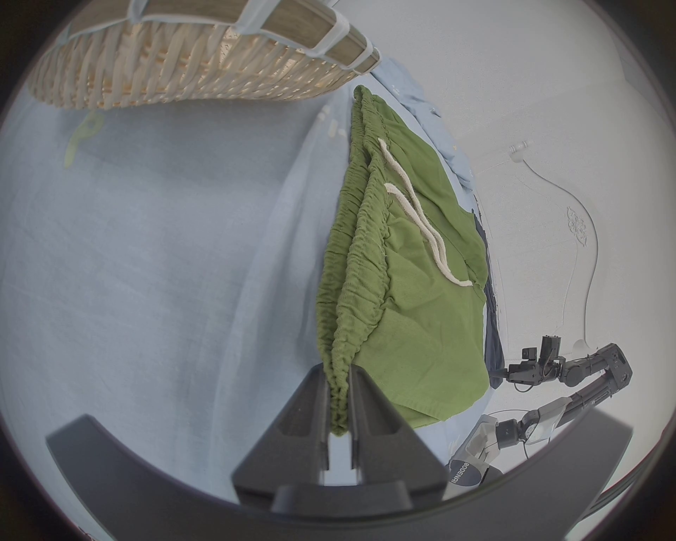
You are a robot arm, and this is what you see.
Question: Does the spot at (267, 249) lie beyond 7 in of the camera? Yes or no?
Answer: no

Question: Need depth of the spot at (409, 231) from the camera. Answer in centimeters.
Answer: about 14.4 cm

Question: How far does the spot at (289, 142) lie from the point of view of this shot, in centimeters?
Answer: about 11.4 cm

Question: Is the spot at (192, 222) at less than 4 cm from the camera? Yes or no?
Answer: no

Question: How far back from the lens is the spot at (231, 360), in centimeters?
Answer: about 6.8 cm

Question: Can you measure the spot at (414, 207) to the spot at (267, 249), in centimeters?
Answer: about 15.1 cm

